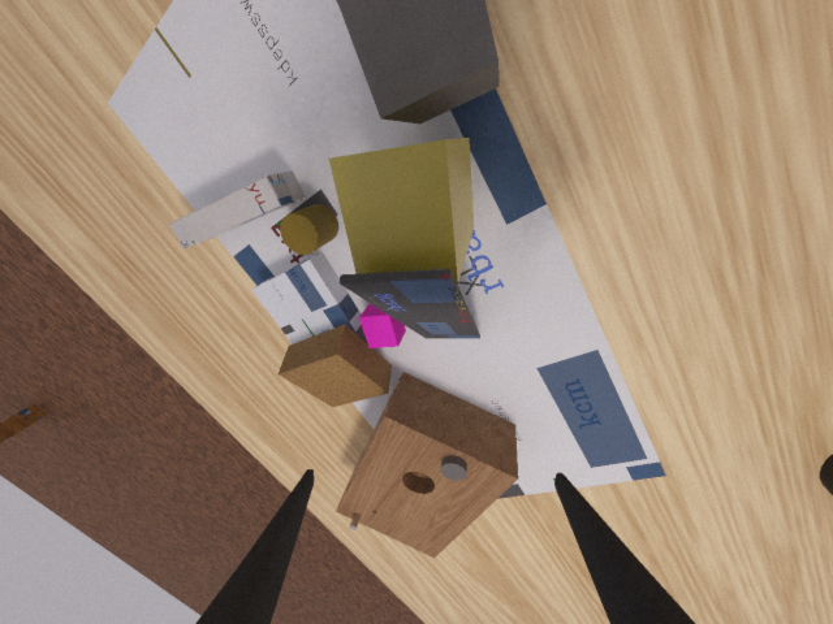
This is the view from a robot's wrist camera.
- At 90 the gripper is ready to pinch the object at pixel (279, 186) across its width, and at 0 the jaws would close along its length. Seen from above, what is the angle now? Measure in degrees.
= 22
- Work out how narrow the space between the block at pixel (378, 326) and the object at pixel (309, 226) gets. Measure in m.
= 0.065
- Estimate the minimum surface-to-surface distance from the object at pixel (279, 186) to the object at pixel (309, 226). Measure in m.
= 0.007
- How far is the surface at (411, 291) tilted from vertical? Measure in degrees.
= 41
